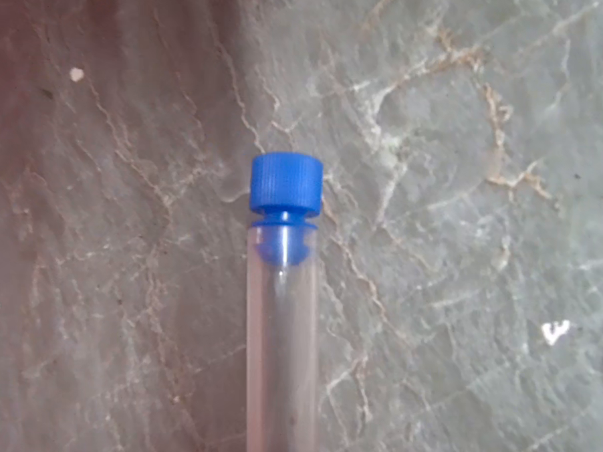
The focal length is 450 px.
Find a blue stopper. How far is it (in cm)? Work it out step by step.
Location: (277, 182)
Edge pixels: (250, 185), (321, 190)
Apparent size = √((321 − 250)² + (190 − 185)²) = 71 px
Physical size ≈ 1.5 cm
Depth = focal length × physical size ÷ apparent size = 450 × 1.5 ÷ 71 = 9.5 cm
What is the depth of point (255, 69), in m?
0.140
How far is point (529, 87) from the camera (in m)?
0.104
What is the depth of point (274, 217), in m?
0.094
